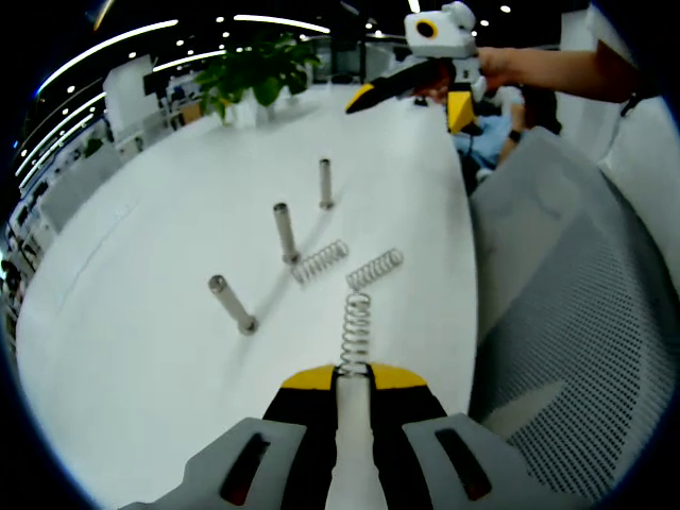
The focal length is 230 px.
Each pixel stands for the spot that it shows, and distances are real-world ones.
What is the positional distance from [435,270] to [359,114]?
2.012 ft

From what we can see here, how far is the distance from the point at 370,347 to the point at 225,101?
709 millimetres

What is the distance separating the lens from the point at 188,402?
112 mm

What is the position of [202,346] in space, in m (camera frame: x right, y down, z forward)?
(-0.116, 0.070, 0.144)

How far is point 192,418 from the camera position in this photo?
105 millimetres

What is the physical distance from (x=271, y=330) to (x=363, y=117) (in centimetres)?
62.8

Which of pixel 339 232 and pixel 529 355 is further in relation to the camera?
pixel 339 232

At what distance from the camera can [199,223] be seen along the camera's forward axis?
24.3cm

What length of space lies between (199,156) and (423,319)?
558 millimetres

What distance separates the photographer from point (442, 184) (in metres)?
0.309

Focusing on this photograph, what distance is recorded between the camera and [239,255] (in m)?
0.209

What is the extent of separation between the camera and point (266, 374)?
0.448 ft

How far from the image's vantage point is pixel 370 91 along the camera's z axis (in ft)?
0.697

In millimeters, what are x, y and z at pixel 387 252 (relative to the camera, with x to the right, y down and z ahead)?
(37, -7, 208)

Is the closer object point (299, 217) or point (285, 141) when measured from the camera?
point (299, 217)

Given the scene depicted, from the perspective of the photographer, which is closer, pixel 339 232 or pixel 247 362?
pixel 247 362

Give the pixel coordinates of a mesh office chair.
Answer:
(574, 352)

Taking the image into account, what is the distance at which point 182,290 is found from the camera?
0.582 ft

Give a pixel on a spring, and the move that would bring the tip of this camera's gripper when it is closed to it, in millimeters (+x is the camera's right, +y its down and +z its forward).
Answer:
(356, 320), offset (4, -13, 51)
